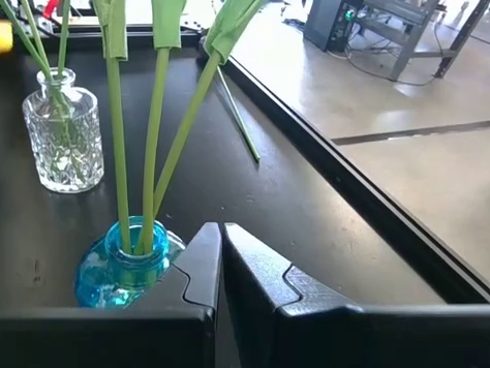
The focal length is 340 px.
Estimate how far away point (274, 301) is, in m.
0.061
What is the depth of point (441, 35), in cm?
277.5
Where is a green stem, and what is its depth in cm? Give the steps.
Location: (163, 52)
Opposite edges: (143, 253), (162, 47)
Apparent span = √((162 - 143)² + (253 - 47)²) = 207 px
True span ≈ 9.1 cm
Distance from the camera = focal length · true span / apparent span = 340 · 9.1 / 207 = 14.9 cm
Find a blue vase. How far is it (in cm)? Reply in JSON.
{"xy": [118, 274], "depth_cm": 15.5}
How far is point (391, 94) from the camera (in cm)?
256.6
